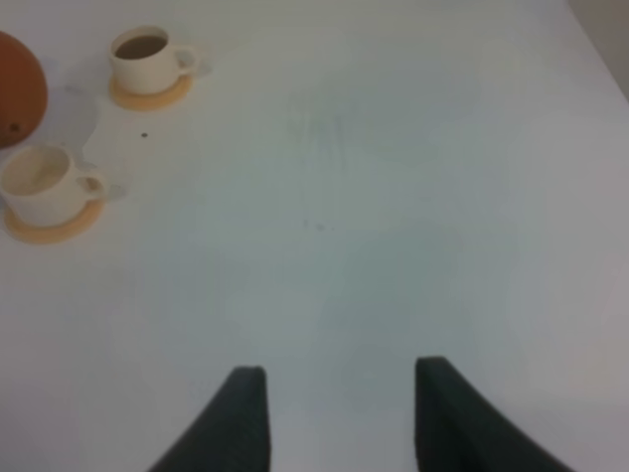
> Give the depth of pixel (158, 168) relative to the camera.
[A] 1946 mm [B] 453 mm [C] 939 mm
B
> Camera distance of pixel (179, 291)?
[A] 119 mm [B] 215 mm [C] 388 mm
C
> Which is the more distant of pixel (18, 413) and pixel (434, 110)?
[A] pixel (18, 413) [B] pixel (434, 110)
B
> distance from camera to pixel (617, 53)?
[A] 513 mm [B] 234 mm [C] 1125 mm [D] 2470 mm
A
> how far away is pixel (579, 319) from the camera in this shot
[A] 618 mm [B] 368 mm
B
